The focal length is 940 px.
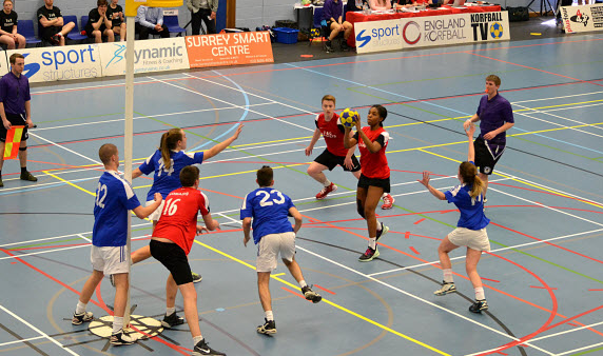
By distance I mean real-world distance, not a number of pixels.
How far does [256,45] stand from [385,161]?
15237 millimetres

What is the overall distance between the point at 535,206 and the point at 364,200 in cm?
398

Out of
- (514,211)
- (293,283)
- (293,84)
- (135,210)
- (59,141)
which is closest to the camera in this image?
(135,210)

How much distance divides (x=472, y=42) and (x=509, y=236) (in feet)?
62.3

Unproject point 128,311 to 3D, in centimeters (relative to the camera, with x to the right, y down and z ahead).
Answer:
(-202, 155, 1093)

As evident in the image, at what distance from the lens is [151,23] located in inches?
1100

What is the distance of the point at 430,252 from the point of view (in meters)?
14.1

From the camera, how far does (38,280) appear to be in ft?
41.2

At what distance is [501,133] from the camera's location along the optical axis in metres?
16.0

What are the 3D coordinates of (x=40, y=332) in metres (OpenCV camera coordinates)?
(-3.06, 1.81, 11.02)

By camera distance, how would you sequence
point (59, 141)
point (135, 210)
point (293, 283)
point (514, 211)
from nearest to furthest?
point (135, 210) → point (293, 283) → point (514, 211) → point (59, 141)

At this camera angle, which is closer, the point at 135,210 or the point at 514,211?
the point at 135,210

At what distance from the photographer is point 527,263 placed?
45.2ft

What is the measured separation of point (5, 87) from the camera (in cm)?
1655

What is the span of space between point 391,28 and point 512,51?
13.8 feet

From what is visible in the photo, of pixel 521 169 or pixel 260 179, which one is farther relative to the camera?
pixel 521 169

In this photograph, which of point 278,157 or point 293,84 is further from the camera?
point 293,84

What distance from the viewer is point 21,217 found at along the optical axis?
1511 cm

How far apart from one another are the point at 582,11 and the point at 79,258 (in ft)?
88.4

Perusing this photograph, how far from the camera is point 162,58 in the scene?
87.1 ft

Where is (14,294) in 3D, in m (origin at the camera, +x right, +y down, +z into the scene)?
(-3.70, 1.50, 12.10)

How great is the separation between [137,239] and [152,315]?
115 inches

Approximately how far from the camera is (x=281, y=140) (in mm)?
19948
